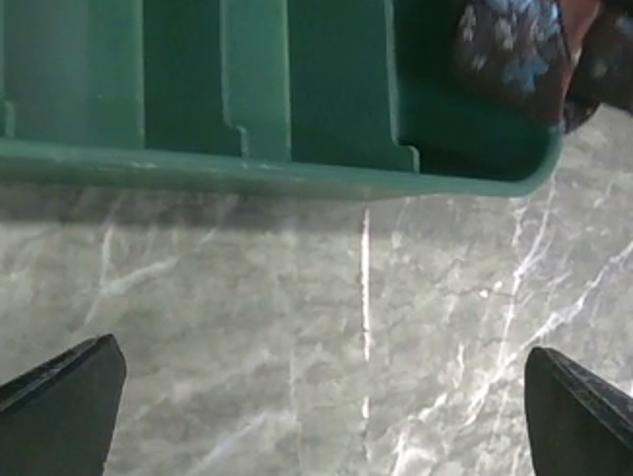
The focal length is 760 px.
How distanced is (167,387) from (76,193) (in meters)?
0.074

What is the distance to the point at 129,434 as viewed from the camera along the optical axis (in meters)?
0.260

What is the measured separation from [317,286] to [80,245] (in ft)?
0.311

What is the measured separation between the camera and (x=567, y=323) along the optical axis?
38.6 centimetres

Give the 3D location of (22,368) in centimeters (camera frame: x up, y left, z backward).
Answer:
(-4.2, 9.4, -24.4)

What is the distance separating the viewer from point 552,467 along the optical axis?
0.428ft

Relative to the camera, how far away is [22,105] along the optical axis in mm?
250

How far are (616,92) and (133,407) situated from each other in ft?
0.601

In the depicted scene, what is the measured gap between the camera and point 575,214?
0.396 m

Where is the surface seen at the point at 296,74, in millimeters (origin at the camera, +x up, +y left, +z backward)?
(63, 8, -299)

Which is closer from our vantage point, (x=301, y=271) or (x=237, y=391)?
(x=237, y=391)

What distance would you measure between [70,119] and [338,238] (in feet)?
0.374

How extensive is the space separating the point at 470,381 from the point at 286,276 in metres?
0.108

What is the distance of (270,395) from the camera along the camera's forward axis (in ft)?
0.953

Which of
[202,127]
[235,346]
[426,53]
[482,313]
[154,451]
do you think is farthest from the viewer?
[482,313]

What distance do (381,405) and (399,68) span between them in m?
0.144

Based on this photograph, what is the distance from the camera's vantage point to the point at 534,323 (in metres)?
0.373

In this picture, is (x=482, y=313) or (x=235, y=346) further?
(x=482, y=313)

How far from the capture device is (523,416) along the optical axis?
1.189 feet

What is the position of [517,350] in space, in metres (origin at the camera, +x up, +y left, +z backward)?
(-0.055, -0.098, -0.364)

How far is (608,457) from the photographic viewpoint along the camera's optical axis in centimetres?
10.0

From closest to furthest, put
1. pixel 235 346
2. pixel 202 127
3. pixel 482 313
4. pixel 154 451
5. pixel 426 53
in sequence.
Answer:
pixel 202 127 < pixel 154 451 < pixel 235 346 < pixel 426 53 < pixel 482 313
